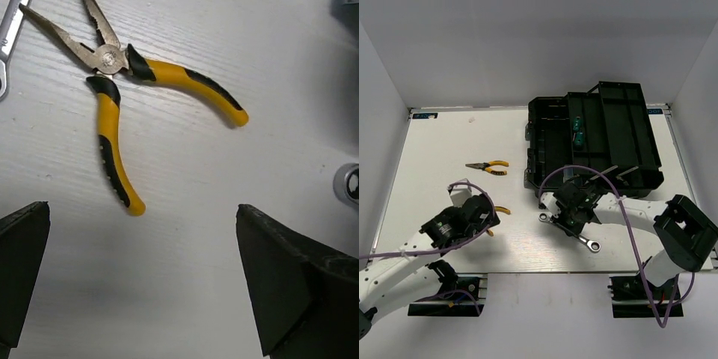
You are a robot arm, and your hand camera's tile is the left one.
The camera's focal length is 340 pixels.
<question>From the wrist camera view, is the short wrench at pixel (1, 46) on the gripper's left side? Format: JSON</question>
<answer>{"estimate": true}</answer>
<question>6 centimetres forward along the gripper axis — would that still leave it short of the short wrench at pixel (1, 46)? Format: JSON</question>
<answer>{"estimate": true}</answer>
